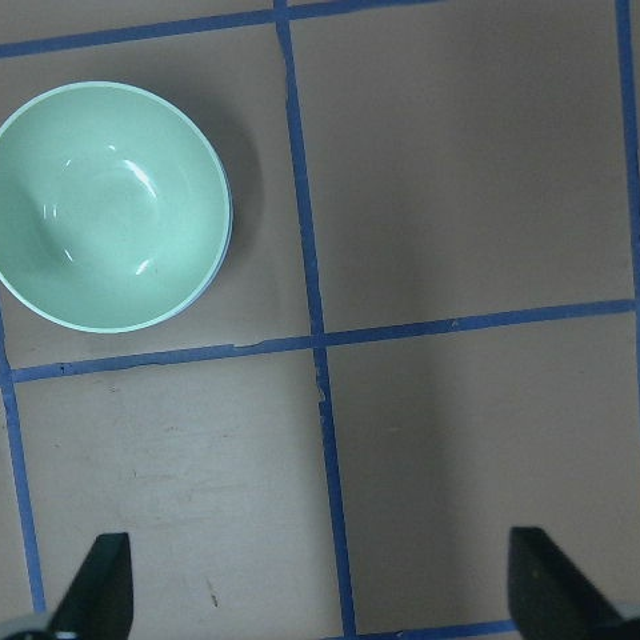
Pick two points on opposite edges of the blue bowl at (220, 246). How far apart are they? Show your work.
True size ≈ 15.5 cm
Opposite edges: (45, 94), (159, 322)
Apparent size = √((159 − 45)² + (322 − 94)²) = 255 px
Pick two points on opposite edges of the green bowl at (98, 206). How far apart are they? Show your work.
True size ≈ 15.3 cm
Opposite edges: (103, 82), (103, 332)
Apparent size = 332 − 82 = 250 px
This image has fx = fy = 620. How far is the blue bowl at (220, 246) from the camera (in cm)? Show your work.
Distance = focal length × true size / apparent size = 620 × 15.5 / 255 = 37.7 cm
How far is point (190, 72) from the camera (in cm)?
45.2
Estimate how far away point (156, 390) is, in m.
0.473
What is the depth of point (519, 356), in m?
0.462
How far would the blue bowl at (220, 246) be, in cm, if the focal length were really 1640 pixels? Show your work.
Distance = focal length × true size / apparent size = 1640 × 15.5 / 255 = 99.7 cm
